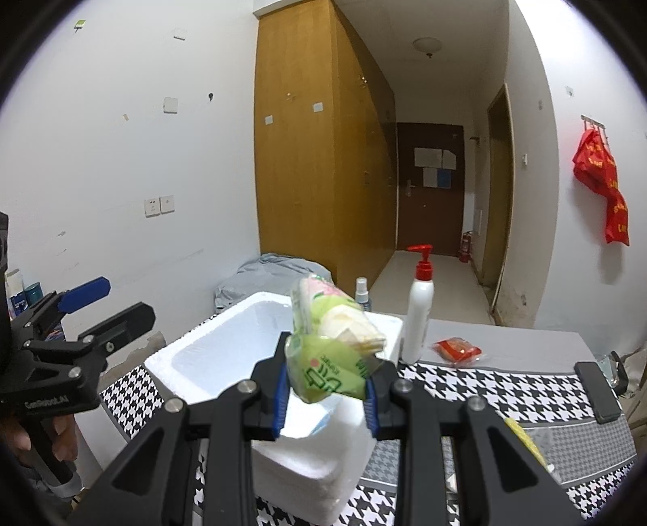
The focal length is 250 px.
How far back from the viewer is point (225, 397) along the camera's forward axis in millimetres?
69

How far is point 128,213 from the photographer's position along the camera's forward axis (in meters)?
0.822

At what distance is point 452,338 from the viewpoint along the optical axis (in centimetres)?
41.7

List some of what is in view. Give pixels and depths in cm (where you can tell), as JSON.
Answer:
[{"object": "small spray bottle", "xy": [361, 293]}, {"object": "green tissue pack", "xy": [336, 344], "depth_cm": 8.6}, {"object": "dark phone-like slab", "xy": [597, 391]}, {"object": "white foam box", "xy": [227, 344], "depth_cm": 24.0}, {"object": "red packet", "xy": [457, 351], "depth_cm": 37.6}]

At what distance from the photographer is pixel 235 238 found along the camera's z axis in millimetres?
1508

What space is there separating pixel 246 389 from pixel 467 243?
3809 millimetres

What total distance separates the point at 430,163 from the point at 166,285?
365.0 centimetres

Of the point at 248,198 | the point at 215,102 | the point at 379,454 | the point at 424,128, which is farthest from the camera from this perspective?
the point at 424,128

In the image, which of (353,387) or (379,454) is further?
(379,454)

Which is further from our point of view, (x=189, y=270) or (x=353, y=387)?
(x=189, y=270)

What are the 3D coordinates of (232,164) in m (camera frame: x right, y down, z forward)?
(-0.572, -0.695, 1.362)

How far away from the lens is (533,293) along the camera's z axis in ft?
3.513

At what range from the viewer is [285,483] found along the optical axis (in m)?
0.110

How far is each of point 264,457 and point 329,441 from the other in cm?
3.7

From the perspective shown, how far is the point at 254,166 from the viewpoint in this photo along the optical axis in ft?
5.103

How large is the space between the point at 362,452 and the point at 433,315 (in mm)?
2030

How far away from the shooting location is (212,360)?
0.727 feet

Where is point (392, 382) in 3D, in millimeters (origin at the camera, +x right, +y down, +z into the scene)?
(24, 37, 79)
